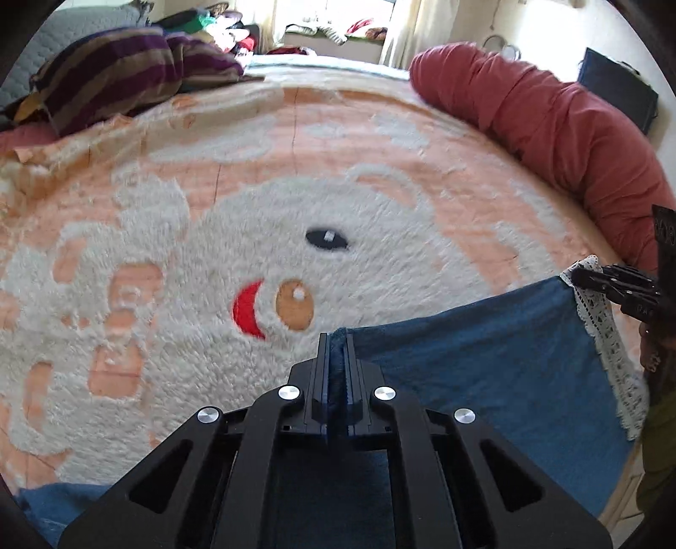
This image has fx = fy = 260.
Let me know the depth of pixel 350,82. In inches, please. approximately 25in
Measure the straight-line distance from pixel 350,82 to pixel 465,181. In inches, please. approximately 23in
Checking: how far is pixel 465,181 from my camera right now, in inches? approximately 12in
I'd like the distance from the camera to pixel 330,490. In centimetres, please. approximately 8cm
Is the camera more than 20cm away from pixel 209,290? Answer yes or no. no
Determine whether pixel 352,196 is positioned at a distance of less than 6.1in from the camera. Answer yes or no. no
